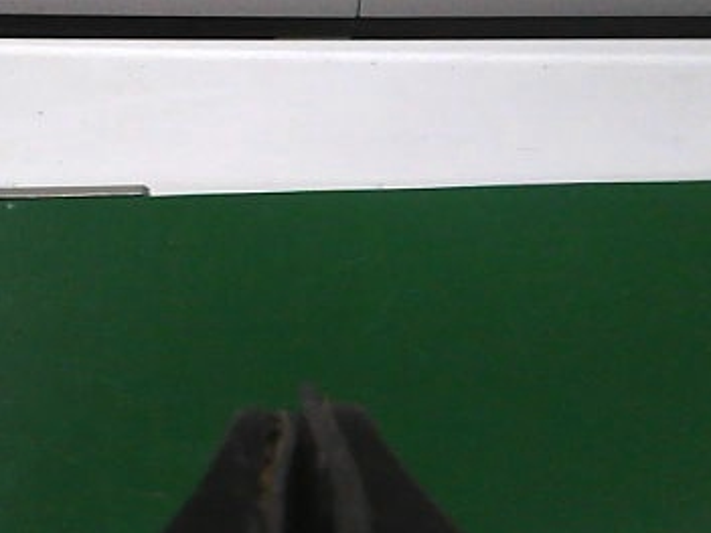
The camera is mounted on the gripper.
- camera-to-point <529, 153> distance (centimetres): 51.6
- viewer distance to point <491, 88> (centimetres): 54.7
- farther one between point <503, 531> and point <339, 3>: point <339, 3>
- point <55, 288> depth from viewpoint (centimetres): 34.7
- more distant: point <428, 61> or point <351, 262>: point <428, 61>
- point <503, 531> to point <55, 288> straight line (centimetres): 17.2
